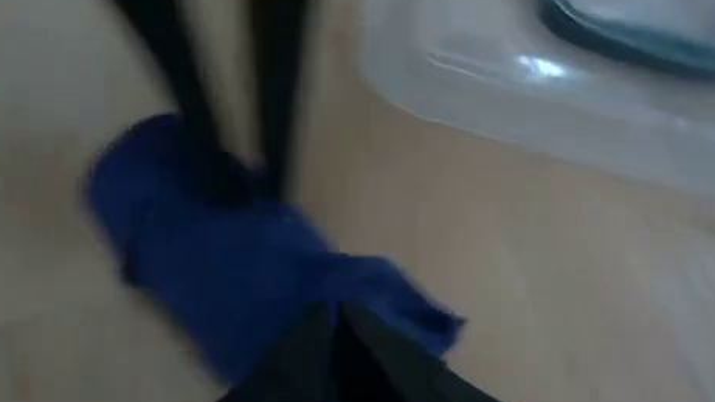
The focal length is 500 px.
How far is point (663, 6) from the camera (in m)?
0.236
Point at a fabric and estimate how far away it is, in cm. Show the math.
Pixel: (241, 264)
Edges: (203, 357), (300, 215)
Size in the image = √((300 - 203)² + (357 - 215)²) = 172 px
Actual size ≈ 4.6 cm
Distance from the camera = focal length · actual size / size in the image = 500 · 4.6 / 172 = 13.4 cm
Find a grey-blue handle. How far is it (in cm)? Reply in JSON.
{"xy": [655, 48], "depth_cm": 21.6}
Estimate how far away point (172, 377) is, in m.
0.146
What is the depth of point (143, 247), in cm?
13.3
